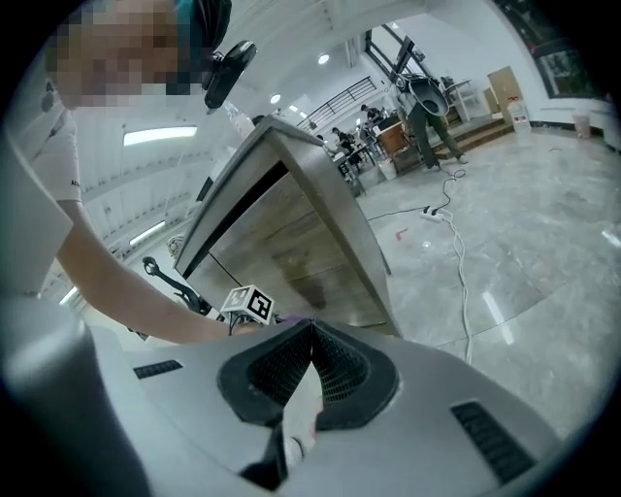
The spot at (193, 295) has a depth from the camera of 1155 millimeters.
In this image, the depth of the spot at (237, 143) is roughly 2964 millimeters.
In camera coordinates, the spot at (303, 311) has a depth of 430 millimeters.
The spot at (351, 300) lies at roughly 348 millimeters from the camera.
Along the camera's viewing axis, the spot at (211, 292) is 556 millimeters out.
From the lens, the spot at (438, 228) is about 759 millimeters away.
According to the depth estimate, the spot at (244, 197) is 264 millimeters from the camera.
